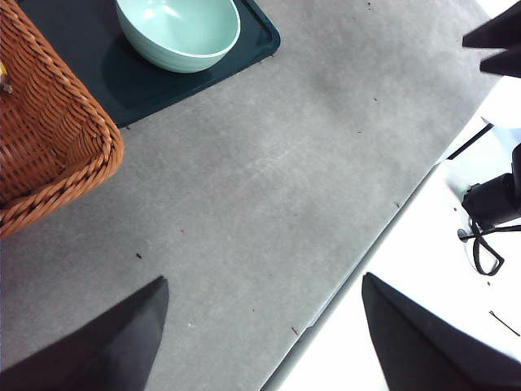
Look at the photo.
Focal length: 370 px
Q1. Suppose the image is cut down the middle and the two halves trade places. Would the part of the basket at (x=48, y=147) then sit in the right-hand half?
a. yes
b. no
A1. a.

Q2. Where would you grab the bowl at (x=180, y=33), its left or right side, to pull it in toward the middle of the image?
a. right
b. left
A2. a.

